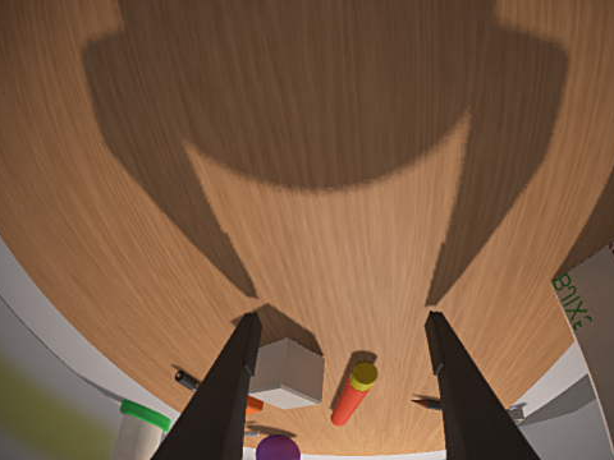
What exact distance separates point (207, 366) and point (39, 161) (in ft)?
0.55

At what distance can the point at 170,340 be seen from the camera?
0.18 meters

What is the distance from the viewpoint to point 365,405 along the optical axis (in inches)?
8.41

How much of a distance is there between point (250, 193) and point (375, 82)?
51 millimetres

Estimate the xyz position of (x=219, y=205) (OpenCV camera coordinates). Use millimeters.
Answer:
(-30, -8, 100)

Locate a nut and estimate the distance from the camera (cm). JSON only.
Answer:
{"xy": [517, 414], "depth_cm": 22.2}

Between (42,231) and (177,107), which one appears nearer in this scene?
(177,107)

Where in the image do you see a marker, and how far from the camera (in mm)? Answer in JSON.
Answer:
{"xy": [353, 391], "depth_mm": 159}

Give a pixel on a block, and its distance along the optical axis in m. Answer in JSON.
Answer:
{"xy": [288, 375], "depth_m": 0.133}

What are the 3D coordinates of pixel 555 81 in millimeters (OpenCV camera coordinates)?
(68, -42, 56)

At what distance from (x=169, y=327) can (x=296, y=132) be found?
0.473ft

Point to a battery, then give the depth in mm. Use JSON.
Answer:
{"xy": [187, 381], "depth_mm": 206}

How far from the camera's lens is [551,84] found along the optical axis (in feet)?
0.19

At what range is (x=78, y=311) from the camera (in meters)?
0.18

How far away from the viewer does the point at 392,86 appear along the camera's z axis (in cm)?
6.8

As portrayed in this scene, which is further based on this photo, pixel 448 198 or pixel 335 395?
pixel 335 395

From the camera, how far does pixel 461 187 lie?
8.4 centimetres

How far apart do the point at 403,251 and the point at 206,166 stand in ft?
0.24

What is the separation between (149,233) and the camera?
114mm

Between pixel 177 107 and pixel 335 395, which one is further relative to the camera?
pixel 335 395

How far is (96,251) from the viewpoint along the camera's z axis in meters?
0.13

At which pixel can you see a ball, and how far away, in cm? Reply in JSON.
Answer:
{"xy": [278, 449], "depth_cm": 28.8}
